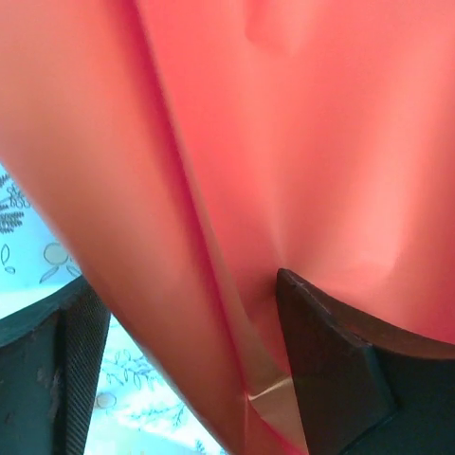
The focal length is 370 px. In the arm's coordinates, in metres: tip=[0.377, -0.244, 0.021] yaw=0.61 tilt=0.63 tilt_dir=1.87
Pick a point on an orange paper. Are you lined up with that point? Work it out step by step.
Orange paper: pixel (317, 142)
Going straight down, the gripper lands at: (192, 275)
Gap right in the image ≈ 0.042 m
Gap up in the image ≈ 0.053 m
Image right, in the arm's axes = (cos(yaw), sin(yaw)) = (cos(0.61), sin(0.61)) = (0.820, 0.573)
Image up, in the arm's axes = (-sin(yaw), cos(yaw)) = (-0.573, 0.820)
Move = gap right × image right + gap up × image up = 0.042 × (0.820, 0.573) + 0.053 × (-0.573, 0.820) = (0.004, 0.068) m
Goal = tip + move = (0.377, -0.244) + (0.004, 0.068) = (0.381, -0.176) m
Distance to move = √(0.004² + 0.068²) = 0.068 m
Lined up (within 0.02 m)? 0.068 ≥ 0.02, so no
